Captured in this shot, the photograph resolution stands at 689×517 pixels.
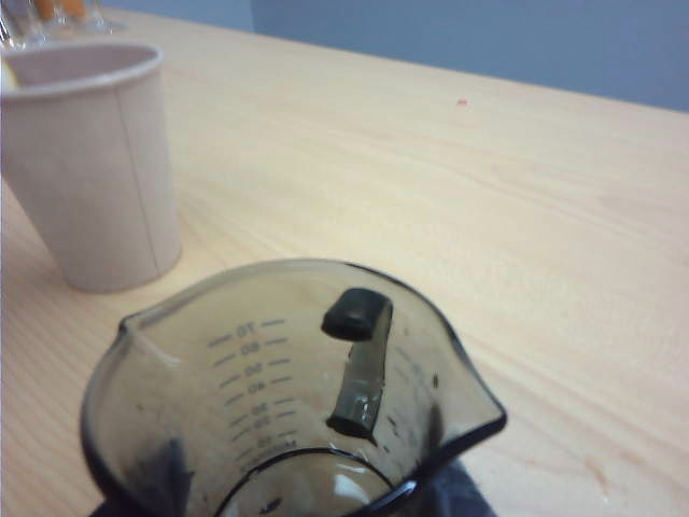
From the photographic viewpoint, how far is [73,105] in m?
0.165

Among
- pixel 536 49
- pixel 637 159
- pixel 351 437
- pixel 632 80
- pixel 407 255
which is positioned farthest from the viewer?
pixel 536 49

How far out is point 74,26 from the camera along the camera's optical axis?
72.1 centimetres

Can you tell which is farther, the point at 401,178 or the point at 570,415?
the point at 401,178

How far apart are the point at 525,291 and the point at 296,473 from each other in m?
0.135

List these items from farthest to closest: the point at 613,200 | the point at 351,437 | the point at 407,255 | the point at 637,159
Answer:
the point at 637,159, the point at 613,200, the point at 407,255, the point at 351,437

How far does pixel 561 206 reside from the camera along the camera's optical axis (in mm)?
278

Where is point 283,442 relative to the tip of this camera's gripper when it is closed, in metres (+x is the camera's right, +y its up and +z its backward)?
(-0.008, -0.010, -0.029)

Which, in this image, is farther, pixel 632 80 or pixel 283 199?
pixel 632 80

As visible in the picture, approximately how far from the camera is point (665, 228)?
0.257 metres

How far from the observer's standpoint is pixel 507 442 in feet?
0.508

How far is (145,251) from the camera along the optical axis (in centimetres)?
21.4

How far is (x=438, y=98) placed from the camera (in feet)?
1.444

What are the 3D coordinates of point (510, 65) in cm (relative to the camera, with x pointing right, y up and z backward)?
(48.4, 58.0, -148.7)

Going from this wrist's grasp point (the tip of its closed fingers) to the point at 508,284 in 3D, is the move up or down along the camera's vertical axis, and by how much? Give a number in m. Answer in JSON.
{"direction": "up", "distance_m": 0.025}

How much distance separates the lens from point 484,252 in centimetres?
24.1

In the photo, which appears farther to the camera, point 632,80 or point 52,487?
point 632,80

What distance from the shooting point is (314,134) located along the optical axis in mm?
373

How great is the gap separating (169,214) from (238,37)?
526 mm

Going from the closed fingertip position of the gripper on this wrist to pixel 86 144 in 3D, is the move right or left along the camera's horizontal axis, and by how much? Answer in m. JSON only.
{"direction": "left", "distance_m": 0.085}

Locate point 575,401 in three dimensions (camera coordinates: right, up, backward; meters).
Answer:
(0.076, -0.049, -0.167)

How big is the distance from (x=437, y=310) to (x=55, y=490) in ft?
0.468

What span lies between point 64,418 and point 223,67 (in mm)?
458

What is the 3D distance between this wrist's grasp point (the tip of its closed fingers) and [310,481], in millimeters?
35

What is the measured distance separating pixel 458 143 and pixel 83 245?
0.835ft

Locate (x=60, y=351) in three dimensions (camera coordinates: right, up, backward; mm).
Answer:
(-111, -36, -188)
